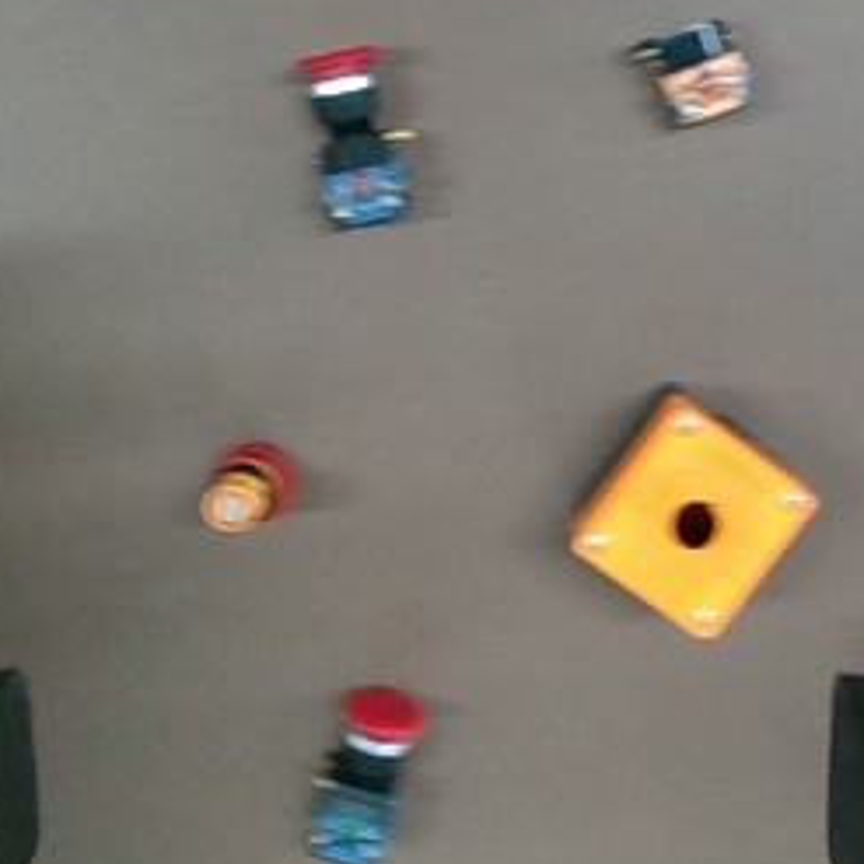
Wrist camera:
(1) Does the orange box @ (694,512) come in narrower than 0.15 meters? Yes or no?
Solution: yes
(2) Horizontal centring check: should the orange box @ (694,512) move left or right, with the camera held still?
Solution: left
